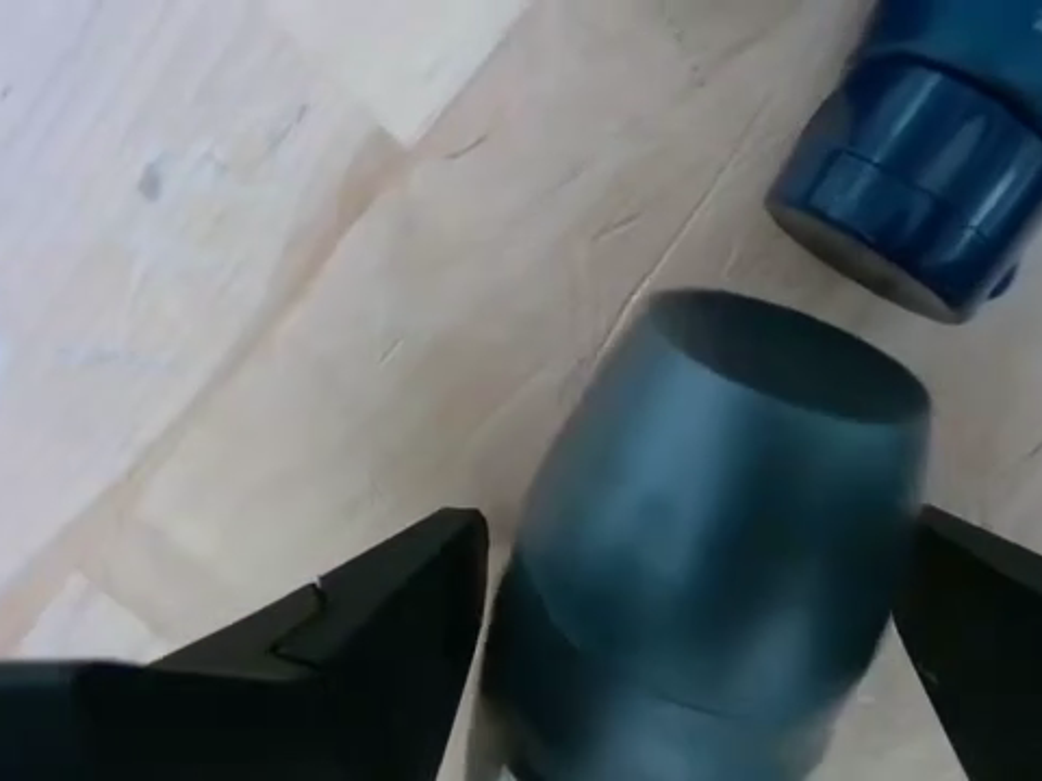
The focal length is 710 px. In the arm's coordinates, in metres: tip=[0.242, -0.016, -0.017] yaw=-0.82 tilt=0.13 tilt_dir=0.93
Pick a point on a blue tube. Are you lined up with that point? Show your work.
Blue tube: at (1006, 109)
Where the gripper would land: (685, 520)
Error right in the picture ≈ 0.029 m
Error up in the picture ≈ 0.055 m
Picture right, in the arm's axes = (cos(yaw), sin(yaw)) = (cos(-0.82), sin(-0.82)) = (0.682, -0.731)
Picture up, in the arm's axes = (-sin(yaw), cos(yaw)) = (0.731, 0.682)
Move = error right × picture right + error up × picture up = 0.029 × (0.682, -0.731) + 0.055 × (0.731, 0.682) = (0.060, 0.016) m
Goal = tip + move = (0.242, -0.016) + (0.060, 0.016) = (0.302, 0.000) m
Distance to move = √(0.060² + 0.016²) = 0.062 m
Lined up (within 0.02 m)? 0.062 ≥ 0.02, so no
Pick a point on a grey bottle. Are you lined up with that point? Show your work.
Grey bottle: at (713, 532)
Where the gripper would land: (685, 520)
Error right in the picture ≈ 0.000 m
Error up in the picture ≈ 0.012 m
Picture right, in the arm's axes = (cos(yaw), sin(yaw)) = (cos(-0.82), sin(-0.82)) = (0.682, -0.731)
Picture up, in the arm's axes = (-sin(yaw), cos(yaw)) = (0.731, 0.682)
Move = error right × picture right + error up × picture up = 0.000 × (0.682, -0.731) + 0.012 × (0.731, 0.682) = (0.009, 0.008) m
Goal = tip + move = (0.242, -0.016) + (0.009, 0.008) = (0.251, -0.008) m
Distance to move = √(0.009² + 0.008²) = 0.012 m
Lined up (within 0.02 m)? 0.012 < 0.02, so yes
